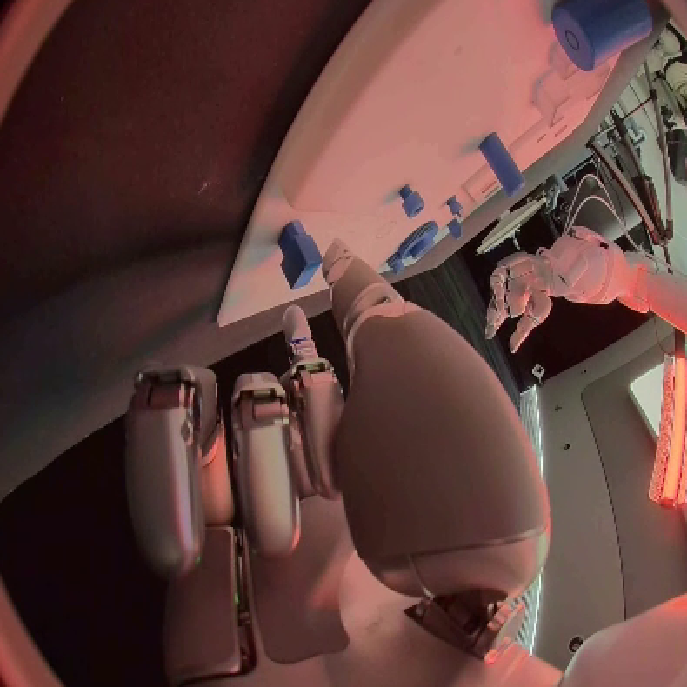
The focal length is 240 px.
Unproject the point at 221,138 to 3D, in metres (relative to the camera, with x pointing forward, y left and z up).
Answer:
(0.068, 0.046, 0.060)

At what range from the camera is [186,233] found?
0.308ft

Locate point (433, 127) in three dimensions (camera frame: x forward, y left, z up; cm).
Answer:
(9.5, -4.4, 8.9)

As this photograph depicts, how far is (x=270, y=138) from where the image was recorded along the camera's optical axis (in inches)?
3.20

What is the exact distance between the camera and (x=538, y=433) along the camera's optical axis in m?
1.814

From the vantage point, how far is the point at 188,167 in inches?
2.69

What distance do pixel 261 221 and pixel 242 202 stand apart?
0.044ft

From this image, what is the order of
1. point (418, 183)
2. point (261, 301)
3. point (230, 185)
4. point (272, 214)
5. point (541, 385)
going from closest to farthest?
1. point (230, 185)
2. point (272, 214)
3. point (418, 183)
4. point (261, 301)
5. point (541, 385)

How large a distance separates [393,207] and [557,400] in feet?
9.777

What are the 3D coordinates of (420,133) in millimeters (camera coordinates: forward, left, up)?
(94, -36, 84)

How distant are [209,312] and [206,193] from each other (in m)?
0.100

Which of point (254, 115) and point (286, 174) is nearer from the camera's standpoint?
point (254, 115)

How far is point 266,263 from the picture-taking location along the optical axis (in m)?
0.156

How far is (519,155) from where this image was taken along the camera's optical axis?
18.7 cm

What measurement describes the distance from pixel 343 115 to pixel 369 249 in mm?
171

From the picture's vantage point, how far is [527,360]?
2.430m

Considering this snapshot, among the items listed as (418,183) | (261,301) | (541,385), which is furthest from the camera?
(541,385)

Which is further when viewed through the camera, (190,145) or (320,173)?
(320,173)

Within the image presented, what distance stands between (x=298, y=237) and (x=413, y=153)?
74 millimetres

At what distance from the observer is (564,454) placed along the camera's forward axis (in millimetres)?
1374

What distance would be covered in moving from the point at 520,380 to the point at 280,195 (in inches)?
130.83

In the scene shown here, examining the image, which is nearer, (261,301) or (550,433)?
(261,301)

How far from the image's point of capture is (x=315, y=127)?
76mm
